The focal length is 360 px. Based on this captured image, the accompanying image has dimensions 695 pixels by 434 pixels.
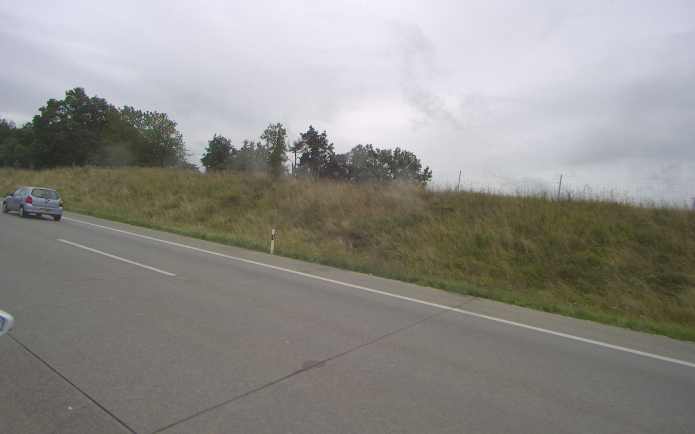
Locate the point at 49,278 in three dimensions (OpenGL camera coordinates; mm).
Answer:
(-5156, -856, -6144)

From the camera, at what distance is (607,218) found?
1572 cm

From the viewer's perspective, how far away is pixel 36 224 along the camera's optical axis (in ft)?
47.5

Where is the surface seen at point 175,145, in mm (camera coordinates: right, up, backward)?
(-31078, 14031, -64086)

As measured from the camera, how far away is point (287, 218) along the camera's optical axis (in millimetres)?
22775

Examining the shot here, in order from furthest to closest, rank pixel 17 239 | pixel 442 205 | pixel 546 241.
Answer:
1. pixel 442 205
2. pixel 546 241
3. pixel 17 239

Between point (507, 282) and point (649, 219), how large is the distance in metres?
6.83

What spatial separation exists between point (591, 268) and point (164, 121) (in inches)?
2813

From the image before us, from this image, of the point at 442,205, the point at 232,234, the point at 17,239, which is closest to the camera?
the point at 17,239

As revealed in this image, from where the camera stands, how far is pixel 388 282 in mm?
11740

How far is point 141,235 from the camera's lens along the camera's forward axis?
52.1ft

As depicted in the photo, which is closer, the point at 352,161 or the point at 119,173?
the point at 119,173

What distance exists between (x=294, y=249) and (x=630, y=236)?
14.3 m

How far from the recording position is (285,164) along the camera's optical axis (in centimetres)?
6630

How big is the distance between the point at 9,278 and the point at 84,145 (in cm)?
7550

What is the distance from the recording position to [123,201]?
107ft

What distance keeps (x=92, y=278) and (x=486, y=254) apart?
14.4 meters

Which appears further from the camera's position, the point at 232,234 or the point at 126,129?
the point at 126,129

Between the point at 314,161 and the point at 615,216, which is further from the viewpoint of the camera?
the point at 314,161

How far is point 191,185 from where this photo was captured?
31.6m

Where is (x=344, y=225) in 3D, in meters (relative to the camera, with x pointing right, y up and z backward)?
(-0.24, 0.05, -20.05)

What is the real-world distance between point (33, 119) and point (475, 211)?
80.0 meters

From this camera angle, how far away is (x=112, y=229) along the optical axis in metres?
17.0
